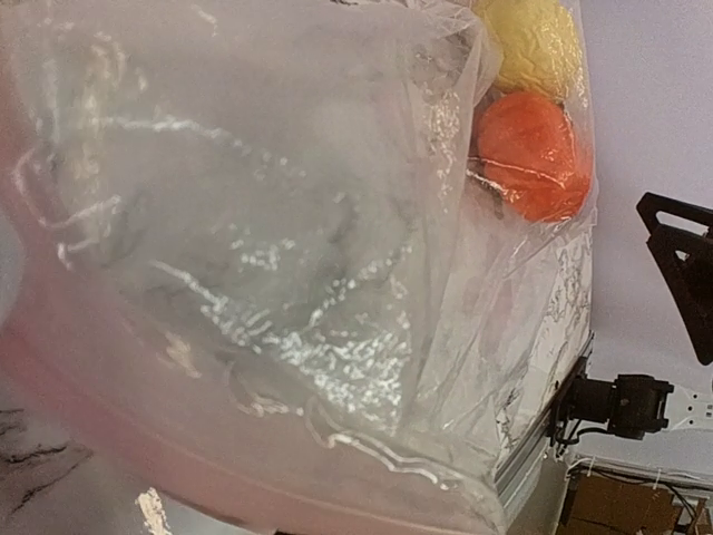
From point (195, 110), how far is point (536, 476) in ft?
1.650

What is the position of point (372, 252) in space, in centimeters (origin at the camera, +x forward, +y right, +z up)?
(15.0, 0.4, 0.9)

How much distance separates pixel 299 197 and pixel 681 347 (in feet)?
2.417

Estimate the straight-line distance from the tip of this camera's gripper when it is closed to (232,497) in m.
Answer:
0.050

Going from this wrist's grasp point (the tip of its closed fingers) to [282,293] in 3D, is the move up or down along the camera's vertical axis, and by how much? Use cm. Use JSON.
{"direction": "up", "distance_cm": 4.7}

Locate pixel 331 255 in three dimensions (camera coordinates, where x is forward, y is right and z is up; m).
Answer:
(0.134, -0.011, 0.007)

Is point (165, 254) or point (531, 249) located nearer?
point (165, 254)

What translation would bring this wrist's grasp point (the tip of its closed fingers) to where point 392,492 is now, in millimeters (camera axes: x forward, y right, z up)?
(73, 14, -55)

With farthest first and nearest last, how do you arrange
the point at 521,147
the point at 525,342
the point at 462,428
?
the point at 525,342 > the point at 462,428 > the point at 521,147

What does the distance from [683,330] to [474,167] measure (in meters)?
0.616

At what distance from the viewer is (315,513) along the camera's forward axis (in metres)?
0.065

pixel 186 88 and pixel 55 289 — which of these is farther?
pixel 186 88

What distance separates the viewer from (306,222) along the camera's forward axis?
0.125 metres

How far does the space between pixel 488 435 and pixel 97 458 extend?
0.838 ft

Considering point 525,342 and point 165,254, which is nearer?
point 165,254

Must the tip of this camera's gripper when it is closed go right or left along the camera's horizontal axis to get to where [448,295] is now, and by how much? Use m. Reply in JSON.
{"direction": "right", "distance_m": 0.044}

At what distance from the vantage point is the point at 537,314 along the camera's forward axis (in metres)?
0.324

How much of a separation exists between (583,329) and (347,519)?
1.788 feet

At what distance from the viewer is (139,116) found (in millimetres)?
81

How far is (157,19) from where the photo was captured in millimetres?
79

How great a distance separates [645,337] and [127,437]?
30.16 inches

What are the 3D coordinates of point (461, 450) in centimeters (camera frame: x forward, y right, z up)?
(22.3, 6.5, -11.5)

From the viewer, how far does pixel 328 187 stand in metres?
0.131

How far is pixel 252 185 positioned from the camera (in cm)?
10.9

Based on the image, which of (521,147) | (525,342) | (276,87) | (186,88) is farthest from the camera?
(525,342)

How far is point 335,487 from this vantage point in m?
0.139

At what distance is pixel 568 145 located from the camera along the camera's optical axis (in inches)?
7.18
